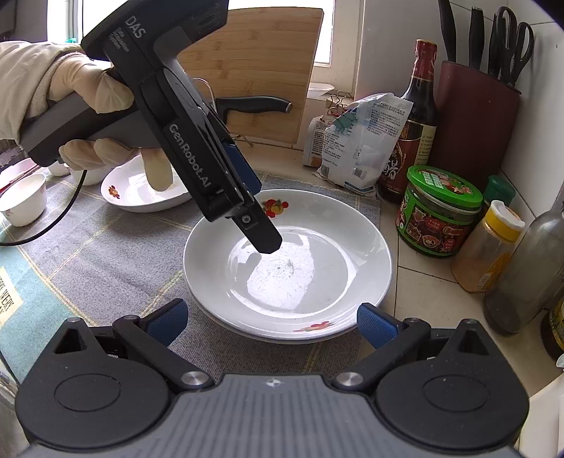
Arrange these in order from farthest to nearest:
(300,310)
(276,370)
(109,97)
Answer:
(300,310)
(276,370)
(109,97)

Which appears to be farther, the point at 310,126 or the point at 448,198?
the point at 310,126

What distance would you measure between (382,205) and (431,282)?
0.147 meters

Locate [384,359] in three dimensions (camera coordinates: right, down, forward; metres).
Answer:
(0.031, 0.033, 0.064)

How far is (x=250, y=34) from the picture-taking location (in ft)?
1.143

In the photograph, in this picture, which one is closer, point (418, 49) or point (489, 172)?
point (418, 49)

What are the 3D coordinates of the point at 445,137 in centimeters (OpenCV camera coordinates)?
(23.4, -14.1, 28.0)

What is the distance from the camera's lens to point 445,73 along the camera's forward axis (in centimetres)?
23.8

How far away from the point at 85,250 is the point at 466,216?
1.470ft

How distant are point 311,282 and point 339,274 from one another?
0.095 feet

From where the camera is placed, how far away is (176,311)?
12.0 centimetres

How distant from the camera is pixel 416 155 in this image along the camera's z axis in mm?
304

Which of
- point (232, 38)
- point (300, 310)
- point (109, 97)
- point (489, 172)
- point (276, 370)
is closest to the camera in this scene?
point (109, 97)

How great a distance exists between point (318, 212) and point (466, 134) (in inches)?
9.45

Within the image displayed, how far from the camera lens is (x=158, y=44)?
0.347 ft

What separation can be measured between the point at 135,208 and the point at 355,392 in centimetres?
30.8

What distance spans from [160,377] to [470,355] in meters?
0.084

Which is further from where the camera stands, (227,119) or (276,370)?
(227,119)

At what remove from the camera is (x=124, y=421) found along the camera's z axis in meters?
0.037

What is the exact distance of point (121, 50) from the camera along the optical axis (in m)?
0.089

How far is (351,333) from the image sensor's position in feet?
0.665

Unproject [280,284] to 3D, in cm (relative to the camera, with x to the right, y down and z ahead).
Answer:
(0.6, 3.9, 23.8)

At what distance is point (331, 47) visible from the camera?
423 millimetres
